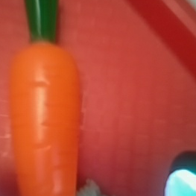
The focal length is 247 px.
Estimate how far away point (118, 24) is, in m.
0.13
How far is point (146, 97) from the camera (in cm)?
12.5
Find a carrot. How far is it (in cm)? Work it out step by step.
Pixel: (45, 144)
Opposite edges: (11, 127), (79, 127)
Size in pixels = 79 − 11 = 68 px
Physical size ≈ 2.9 cm
Distance = focal length × physical size / size in pixels = 247 × 2.9 / 68 = 10.5 cm
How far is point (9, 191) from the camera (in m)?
0.11
